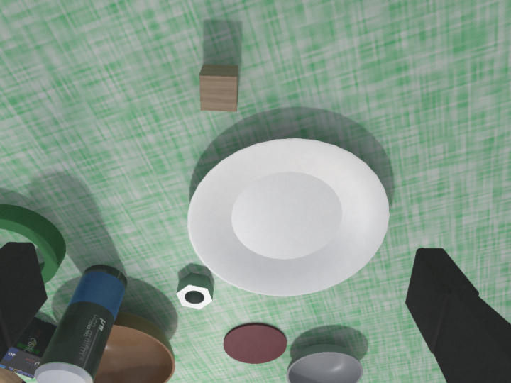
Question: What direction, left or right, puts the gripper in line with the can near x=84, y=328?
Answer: In this image, the can near x=84, y=328 sits on the gripper's left.

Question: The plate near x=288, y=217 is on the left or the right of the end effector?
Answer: In this image, the plate near x=288, y=217 sits on the gripper's right.

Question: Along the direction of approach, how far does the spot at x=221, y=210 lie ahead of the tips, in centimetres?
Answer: To be level with the spot at x=221, y=210, the gripper must still advance 27.7 centimetres.

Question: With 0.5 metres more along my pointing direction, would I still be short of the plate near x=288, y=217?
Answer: nope

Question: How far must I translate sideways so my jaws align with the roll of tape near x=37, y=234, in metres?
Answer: The lateral offset of the roll of tape near x=37, y=234 from the gripper fingertips is 0.219 metres left.

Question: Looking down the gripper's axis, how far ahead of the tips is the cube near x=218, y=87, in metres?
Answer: Depth-wise, along the approach, the cube near x=218, y=87 lies in front of the fingers by 0.232 metres.

